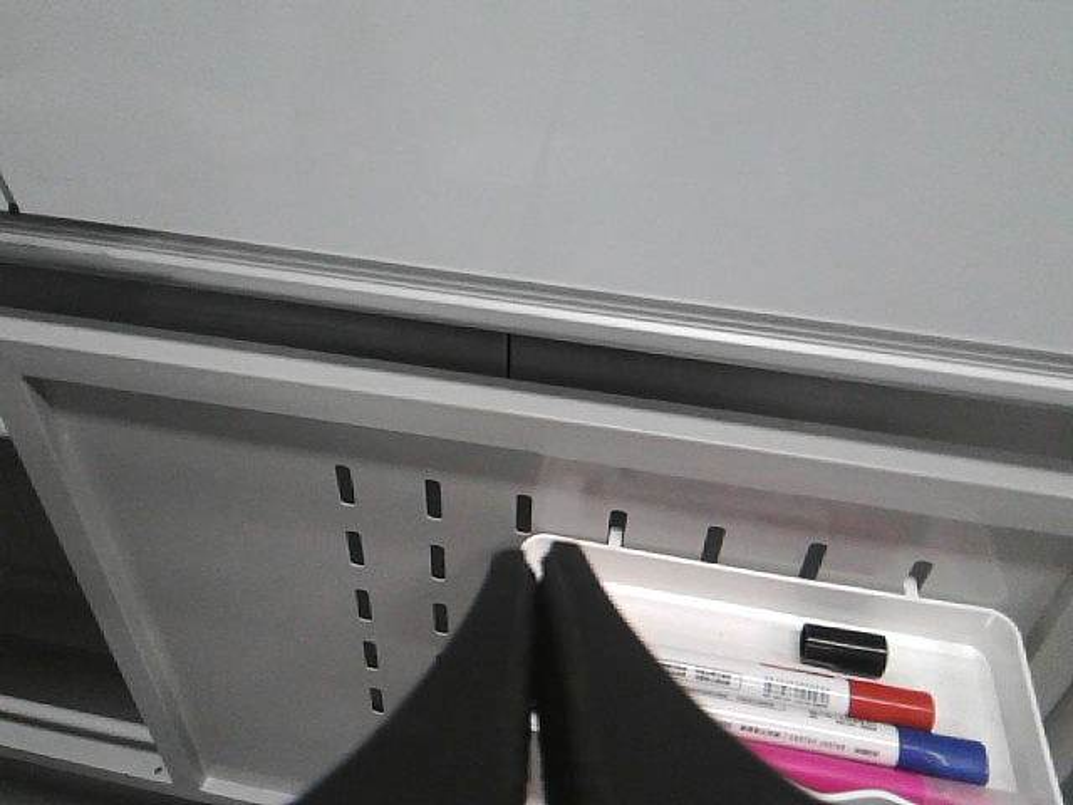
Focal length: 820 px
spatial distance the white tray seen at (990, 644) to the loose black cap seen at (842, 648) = 6 cm
